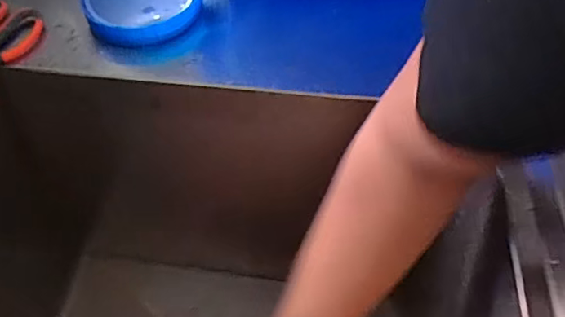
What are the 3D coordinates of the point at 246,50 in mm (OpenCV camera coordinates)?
(-36, -106, 531)

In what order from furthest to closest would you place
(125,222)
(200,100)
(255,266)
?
1. (255,266)
2. (125,222)
3. (200,100)

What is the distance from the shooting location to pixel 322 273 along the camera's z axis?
1.329ft

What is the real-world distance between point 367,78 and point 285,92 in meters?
0.074

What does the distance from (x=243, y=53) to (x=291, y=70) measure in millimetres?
52

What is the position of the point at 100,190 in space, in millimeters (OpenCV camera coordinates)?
(-224, 40, 650)

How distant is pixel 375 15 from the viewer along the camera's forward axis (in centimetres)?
55.1

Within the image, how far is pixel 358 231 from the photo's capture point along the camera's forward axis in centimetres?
39.1

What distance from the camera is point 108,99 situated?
52.3 cm

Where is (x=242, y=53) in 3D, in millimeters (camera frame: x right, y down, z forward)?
(-40, -103, 529)

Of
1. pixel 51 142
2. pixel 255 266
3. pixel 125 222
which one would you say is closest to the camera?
pixel 51 142

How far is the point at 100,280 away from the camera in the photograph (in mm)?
797

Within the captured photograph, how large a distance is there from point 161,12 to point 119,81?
0.317 feet

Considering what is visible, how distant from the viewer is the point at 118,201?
2.204 feet

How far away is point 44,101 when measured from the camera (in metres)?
0.521

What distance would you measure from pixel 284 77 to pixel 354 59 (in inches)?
2.75

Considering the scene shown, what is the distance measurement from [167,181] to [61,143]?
0.440ft

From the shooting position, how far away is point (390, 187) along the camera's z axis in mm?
375

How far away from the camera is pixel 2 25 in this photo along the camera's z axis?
1.712ft

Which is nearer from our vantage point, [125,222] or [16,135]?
[16,135]

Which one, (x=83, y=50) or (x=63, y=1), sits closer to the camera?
(x=83, y=50)

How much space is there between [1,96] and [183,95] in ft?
0.597

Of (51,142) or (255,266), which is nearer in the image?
(51,142)
